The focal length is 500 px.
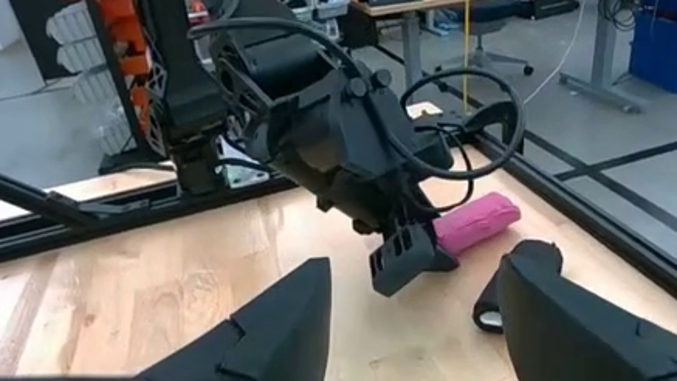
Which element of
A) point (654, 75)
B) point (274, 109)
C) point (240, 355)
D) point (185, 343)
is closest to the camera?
point (240, 355)

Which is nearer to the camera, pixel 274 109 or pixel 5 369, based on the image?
pixel 274 109

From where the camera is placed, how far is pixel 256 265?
0.518 metres

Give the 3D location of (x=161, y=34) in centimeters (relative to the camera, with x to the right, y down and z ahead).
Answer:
(-17.6, -15.5, 50.7)

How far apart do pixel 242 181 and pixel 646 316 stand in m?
0.462

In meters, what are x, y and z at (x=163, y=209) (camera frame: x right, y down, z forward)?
(-0.212, 0.023, 0.618)

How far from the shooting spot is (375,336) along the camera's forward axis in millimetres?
408

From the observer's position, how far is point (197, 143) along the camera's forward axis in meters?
0.601

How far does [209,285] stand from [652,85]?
131.43 inches

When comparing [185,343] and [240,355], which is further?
[185,343]

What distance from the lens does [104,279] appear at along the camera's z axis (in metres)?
0.535

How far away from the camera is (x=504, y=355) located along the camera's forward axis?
37.1 centimetres

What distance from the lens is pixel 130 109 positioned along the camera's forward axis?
8.427 ft

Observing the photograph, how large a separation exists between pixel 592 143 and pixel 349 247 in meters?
2.326

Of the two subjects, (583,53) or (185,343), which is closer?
(185,343)

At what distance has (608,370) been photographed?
0.208 ft

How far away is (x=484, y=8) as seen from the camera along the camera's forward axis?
3096 mm

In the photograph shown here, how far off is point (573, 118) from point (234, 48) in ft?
9.108

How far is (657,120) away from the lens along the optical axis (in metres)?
2.591

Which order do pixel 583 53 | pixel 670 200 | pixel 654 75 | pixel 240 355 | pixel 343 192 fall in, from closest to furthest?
1. pixel 240 355
2. pixel 343 192
3. pixel 670 200
4. pixel 654 75
5. pixel 583 53

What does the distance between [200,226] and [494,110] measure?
41.8 centimetres

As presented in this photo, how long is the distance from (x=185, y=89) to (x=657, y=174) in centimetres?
222.5

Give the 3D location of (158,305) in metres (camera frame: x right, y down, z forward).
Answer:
(-0.171, 0.110, 0.486)
